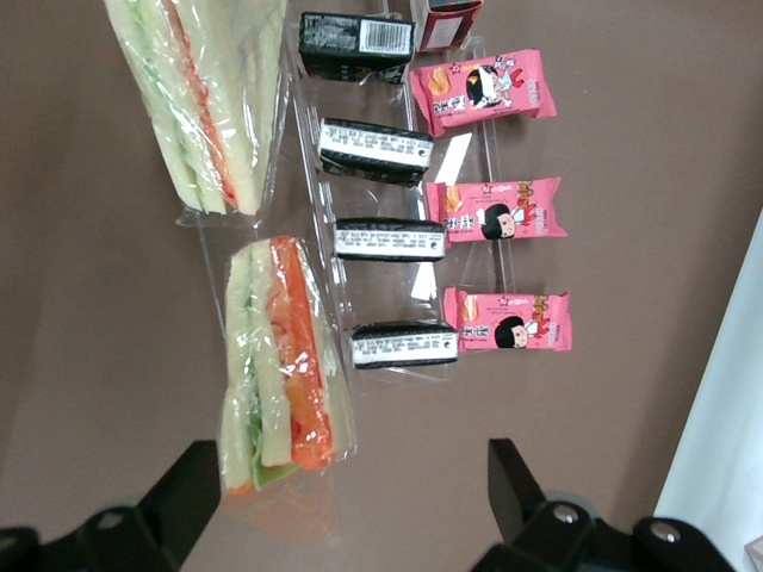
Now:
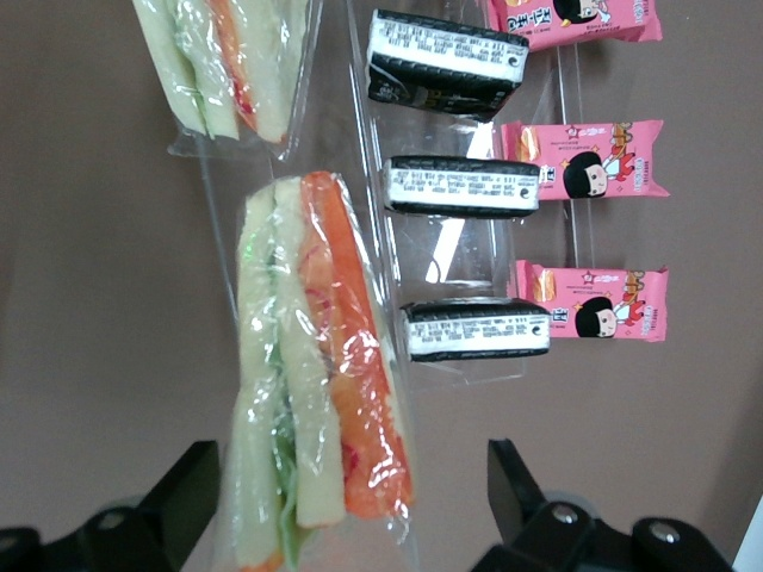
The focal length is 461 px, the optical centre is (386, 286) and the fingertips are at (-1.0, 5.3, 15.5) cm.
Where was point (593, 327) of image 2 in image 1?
[509, 340]
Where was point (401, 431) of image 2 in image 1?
[329, 411]
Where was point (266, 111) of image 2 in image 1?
[244, 196]
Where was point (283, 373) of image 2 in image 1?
[255, 376]
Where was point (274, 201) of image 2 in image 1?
[251, 259]
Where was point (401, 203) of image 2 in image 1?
[344, 254]
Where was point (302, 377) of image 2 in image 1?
[266, 379]
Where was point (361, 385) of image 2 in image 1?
[304, 383]
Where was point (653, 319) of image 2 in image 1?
[557, 333]
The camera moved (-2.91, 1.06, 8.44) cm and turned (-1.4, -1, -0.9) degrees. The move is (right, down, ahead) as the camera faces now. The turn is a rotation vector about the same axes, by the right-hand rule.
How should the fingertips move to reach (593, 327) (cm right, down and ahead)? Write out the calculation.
Same point in image 1: (509, 340)
Lens distortion: small
Without the rotation = (509, 340) rotated by (1.4, 1, 0.9) degrees = (517, 331)
Parallax in x = 517 − 593 = -76 px
Pixels from centre = 517 − 386 = 131 px
Depth = (focal length × move right − pixels from centre × move ahead) / parallax = (461 × (-2.91) − 131 × 8.44) / (-76) = (-1341.51 − 1105.64) / (-76) = -2447.15 / (-76) = 32.2 cm
Right of the camera = (x − centre x) × depth / focal length = (593 − 386) × 32.2 / 461 = 14.5 cm
Down from the camera = (y − centre y) × depth / focal length = (327 − 286) × 32.2 / 461 = 2.9 cm
From the fingertips = (right, down, depth) − fingertips = (14.5, 2.9, 32.2) − (-1.0, 5.3, 15.5) = (15.5, -2.4, 16.7) cm
Is that point where the fingertips would close? no
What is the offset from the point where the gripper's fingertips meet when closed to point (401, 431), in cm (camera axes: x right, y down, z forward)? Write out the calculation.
Same point in image 1: (329, 411)
Lens distortion: small
Without the rotation = (329, 411) rotated by (1.4, 1, 0.9) degrees = (336, 398)
Parallax in x = 336 − 401 = -65 px
Pixels from centre = 336 − 386 = -50 px
Depth = (focal length × move right − pixels from centre × move ahead) / parallax = (461 × (-2.91) − (-50) × 8.44) / (-65) = (-1341.51 − (-422)) / (-65) = -919.51 / (-65) = 14.1 cm
Right of the camera = (x − centre x) × depth / focal length = (401 − 386) × 14.1 / 461 = 0.5 cm
Down from the camera = (y − centre y) × depth / focal length = (431 − 286) × 14.1 / 461 = 4.4 cm
From the fingertips = (right, down, depth) − fingertips = (0.5, 4.4, 14.1) − (-1.0, 5.3, 15.5) = (1.5, -0.9, -1.4) cm
Is that point where the fingertips would close? maybe
